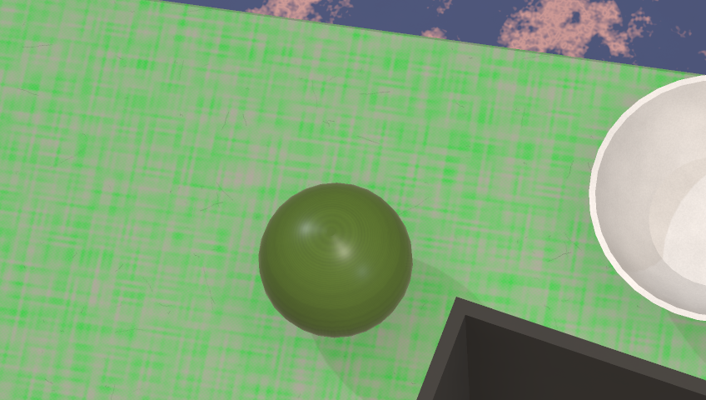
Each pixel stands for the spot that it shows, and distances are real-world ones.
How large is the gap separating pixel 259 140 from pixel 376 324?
0.126 metres

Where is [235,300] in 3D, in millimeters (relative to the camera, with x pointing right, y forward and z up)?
(-57, 1490, -48)

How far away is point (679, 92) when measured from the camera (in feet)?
4.866

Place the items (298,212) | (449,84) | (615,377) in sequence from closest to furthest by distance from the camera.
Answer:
(615,377) → (298,212) → (449,84)

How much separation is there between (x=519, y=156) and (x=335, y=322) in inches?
5.57

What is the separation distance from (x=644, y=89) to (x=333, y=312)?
0.207m

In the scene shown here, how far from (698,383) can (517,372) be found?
9.5 centimetres

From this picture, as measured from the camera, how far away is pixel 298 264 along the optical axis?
142.4cm

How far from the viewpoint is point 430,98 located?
5.000ft

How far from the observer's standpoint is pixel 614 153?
1.478 m

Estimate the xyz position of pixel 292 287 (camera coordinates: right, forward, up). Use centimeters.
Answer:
(-2.8, 142.8, -4.1)

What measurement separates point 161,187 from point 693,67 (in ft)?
2.655

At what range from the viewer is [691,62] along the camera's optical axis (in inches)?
88.31

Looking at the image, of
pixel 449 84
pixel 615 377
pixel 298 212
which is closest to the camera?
pixel 615 377

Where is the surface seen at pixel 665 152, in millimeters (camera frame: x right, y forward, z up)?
(151, 1496, 23)

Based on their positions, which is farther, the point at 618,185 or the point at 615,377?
the point at 618,185

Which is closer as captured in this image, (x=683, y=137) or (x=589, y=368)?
(x=589, y=368)

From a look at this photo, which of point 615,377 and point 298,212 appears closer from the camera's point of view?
point 615,377

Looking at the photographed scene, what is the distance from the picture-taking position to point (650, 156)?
1.493m

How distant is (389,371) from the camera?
1.472 m

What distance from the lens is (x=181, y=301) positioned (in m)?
1.491

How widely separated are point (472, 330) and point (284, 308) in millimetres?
149

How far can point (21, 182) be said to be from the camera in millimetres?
1519
